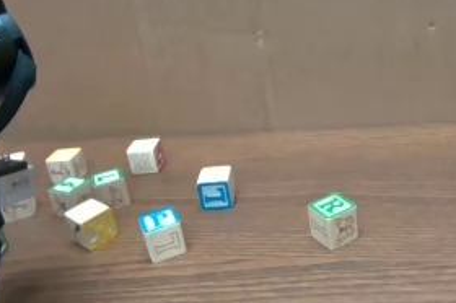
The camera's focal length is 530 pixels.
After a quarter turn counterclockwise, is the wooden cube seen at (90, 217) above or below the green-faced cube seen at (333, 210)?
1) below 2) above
1
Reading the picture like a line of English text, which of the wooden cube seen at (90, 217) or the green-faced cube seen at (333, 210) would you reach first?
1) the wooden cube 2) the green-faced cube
1
